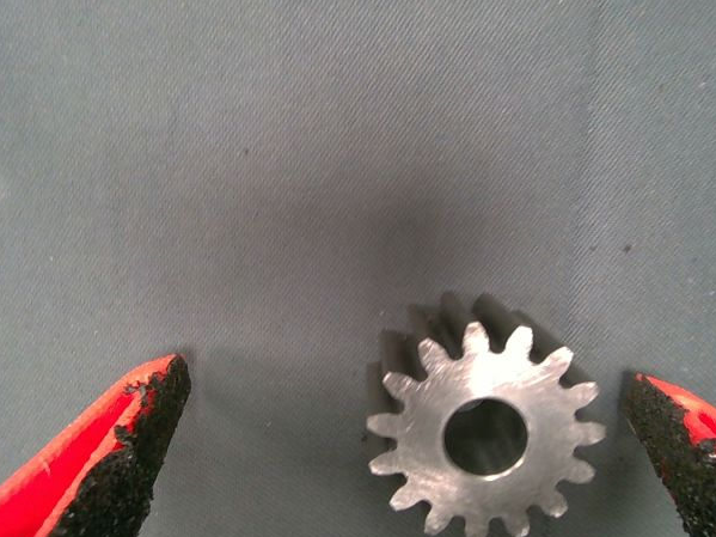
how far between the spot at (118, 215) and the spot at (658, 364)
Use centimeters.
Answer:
12.4 cm
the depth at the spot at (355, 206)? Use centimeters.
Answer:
9.8 cm
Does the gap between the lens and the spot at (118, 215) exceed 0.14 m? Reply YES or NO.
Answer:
NO
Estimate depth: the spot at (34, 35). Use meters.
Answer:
0.094 m
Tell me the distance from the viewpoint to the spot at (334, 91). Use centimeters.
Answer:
9.5 cm
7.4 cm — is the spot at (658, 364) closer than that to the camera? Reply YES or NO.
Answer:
NO
